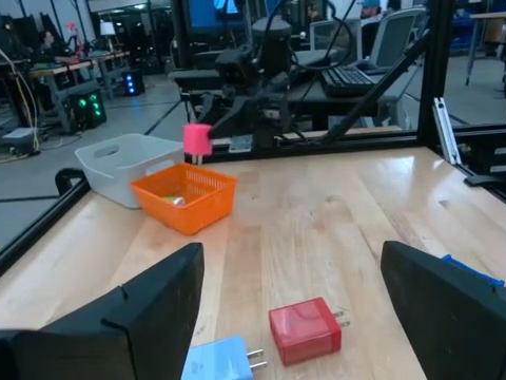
From the current fingertip position, the red charger block @ 303,322 is reached by moving 2.8 centimetres right, 15.8 centimetres down and 15.2 centimetres forward.
